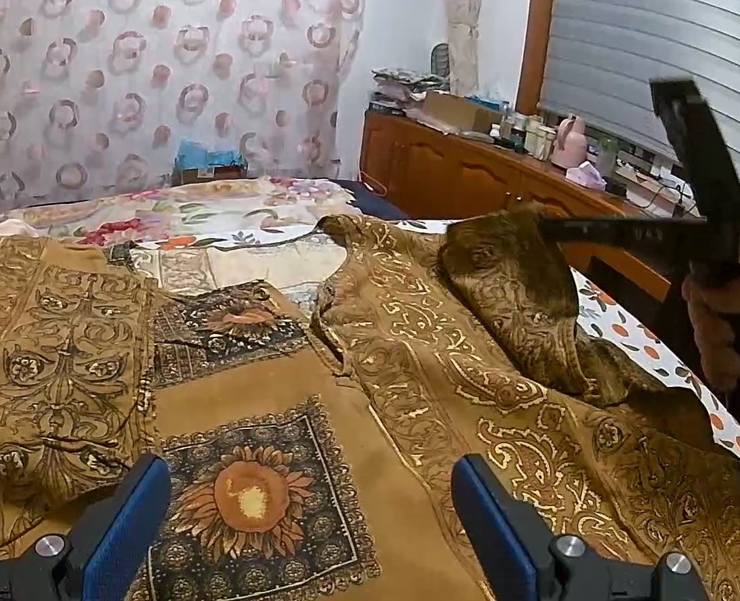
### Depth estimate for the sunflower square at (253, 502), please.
0.149 m.

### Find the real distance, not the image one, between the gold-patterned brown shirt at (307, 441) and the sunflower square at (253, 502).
0.040 m.

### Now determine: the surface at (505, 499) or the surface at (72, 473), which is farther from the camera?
The surface at (72, 473).

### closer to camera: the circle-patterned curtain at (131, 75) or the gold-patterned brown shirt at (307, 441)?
The gold-patterned brown shirt.

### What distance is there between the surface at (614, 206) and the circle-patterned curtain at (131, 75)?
2.054 m.

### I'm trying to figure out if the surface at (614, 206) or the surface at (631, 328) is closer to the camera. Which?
The surface at (631, 328).

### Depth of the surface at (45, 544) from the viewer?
0.052 m.

